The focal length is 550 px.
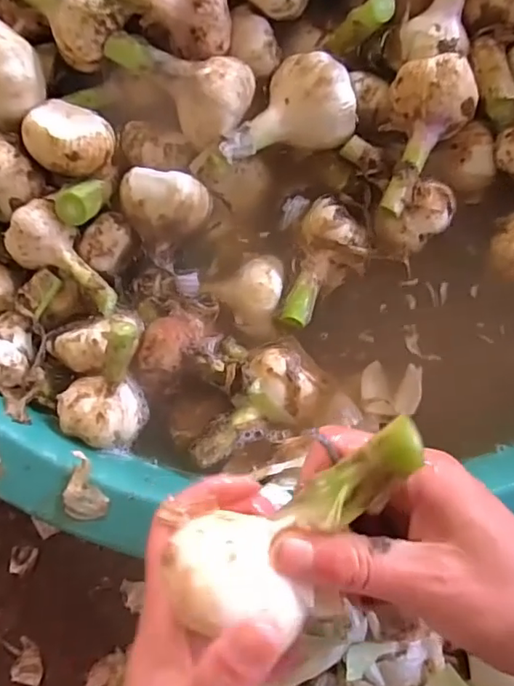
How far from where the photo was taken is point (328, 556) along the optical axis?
0.652 ft

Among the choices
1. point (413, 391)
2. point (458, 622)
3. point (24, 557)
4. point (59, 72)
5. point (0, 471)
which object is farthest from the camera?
point (24, 557)

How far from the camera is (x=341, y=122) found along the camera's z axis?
0.37m

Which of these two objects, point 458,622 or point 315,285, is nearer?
point 458,622

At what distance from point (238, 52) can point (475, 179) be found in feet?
0.59

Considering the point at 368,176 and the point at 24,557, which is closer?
the point at 368,176

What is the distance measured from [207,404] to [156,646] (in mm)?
171

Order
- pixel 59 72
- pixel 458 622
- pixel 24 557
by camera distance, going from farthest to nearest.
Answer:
pixel 24 557 > pixel 59 72 > pixel 458 622

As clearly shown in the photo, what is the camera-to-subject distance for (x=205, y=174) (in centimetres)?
38.7

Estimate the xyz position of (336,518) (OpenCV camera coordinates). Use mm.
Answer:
(29, 65, 201)

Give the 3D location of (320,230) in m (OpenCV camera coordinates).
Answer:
(0.042, -0.074, 0.373)

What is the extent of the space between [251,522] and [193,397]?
0.515 ft

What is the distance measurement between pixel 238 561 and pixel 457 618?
0.08 m

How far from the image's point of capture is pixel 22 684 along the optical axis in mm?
512

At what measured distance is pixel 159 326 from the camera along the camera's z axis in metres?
0.37

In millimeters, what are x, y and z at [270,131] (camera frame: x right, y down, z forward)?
(8, -136, 367)

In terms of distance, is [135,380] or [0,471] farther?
[135,380]

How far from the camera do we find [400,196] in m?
0.36

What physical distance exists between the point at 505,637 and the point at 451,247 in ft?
0.82

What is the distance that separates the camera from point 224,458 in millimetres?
362

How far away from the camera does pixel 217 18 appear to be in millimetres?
363

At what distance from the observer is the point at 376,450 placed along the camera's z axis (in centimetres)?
19.9

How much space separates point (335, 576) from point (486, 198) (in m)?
0.28
